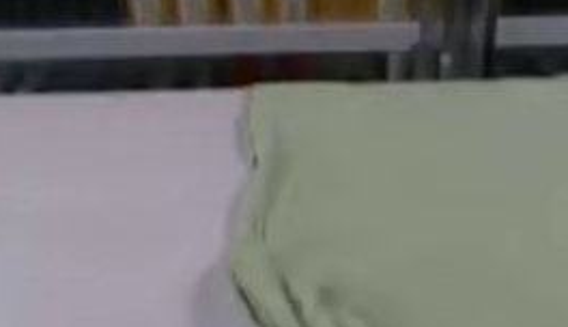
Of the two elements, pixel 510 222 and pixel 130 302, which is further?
pixel 510 222

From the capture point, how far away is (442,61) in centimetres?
102.2

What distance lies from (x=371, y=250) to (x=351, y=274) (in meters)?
0.03

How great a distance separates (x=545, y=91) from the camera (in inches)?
21.75

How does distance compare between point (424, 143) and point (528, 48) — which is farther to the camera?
point (528, 48)

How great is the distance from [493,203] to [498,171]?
0.04m

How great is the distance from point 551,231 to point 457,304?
0.306 feet

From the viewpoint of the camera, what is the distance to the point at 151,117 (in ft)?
1.69

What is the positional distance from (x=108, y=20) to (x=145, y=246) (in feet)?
2.56

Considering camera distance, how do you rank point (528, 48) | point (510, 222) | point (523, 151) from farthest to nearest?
1. point (528, 48)
2. point (523, 151)
3. point (510, 222)

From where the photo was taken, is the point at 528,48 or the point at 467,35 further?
the point at 528,48

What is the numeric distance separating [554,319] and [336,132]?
0.721 ft

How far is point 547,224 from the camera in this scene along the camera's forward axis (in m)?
0.37

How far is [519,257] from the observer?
0.34 metres

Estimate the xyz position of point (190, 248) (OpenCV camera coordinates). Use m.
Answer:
(-0.046, 0.043, 0.353)

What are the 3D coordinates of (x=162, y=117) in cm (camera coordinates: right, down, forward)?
(-8.6, -3.2, 51.5)

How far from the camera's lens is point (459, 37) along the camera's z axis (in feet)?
3.21

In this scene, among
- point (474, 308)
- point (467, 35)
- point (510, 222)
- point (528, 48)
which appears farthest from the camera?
point (528, 48)

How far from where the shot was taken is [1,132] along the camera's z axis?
490 mm

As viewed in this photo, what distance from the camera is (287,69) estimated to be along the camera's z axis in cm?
128.8

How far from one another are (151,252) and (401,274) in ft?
0.40

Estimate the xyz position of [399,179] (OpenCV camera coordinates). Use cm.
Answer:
(6.8, 1.0, 41.9)

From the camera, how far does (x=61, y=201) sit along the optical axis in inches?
15.85
